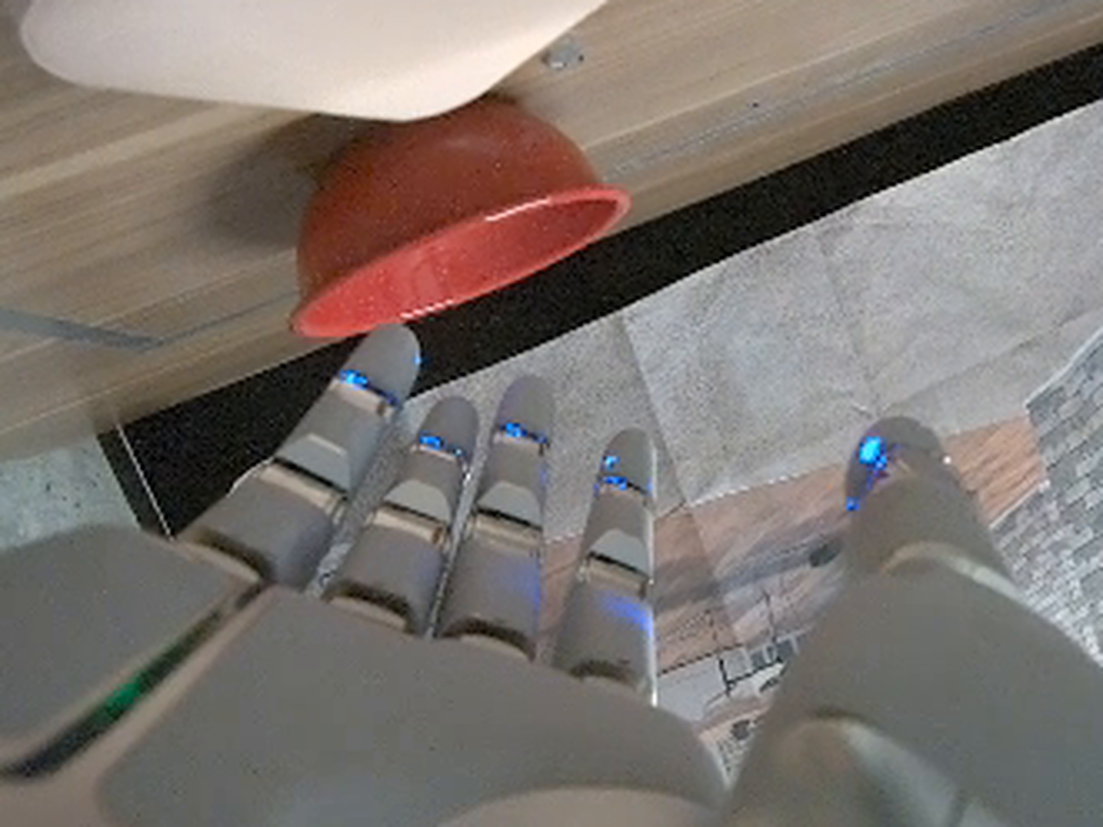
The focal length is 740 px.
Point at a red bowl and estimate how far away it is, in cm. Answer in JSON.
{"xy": [464, 198], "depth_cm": 26.9}
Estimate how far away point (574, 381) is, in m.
0.729
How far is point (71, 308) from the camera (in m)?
0.359
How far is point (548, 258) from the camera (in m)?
0.409
